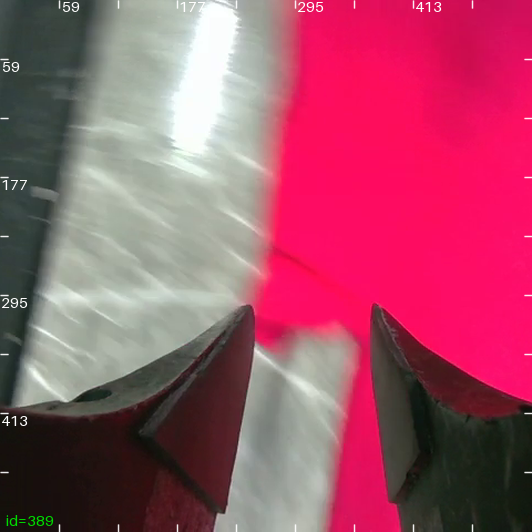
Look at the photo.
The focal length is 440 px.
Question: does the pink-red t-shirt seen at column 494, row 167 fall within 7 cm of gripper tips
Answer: No

